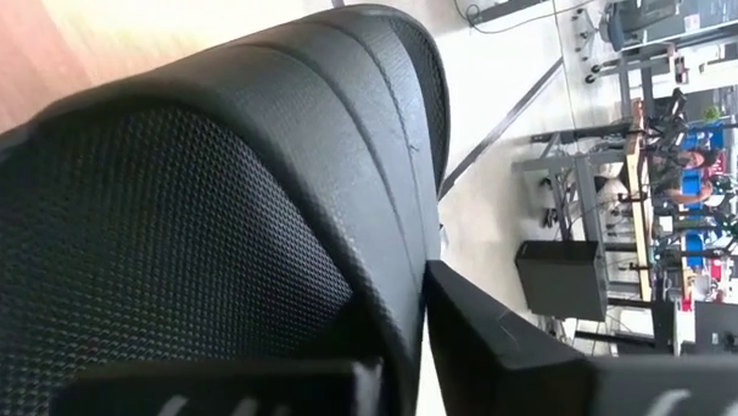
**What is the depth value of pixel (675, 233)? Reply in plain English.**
The estimated depth of pixel (675, 233) from the camera is 3.20m.

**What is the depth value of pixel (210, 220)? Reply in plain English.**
The estimated depth of pixel (210, 220) from the camera is 0.09m.

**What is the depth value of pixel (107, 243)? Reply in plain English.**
The estimated depth of pixel (107, 243) from the camera is 0.08m.

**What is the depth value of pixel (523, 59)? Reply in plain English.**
The estimated depth of pixel (523, 59) from the camera is 3.56m.

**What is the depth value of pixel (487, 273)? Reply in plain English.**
The estimated depth of pixel (487, 273) from the camera is 2.87m.

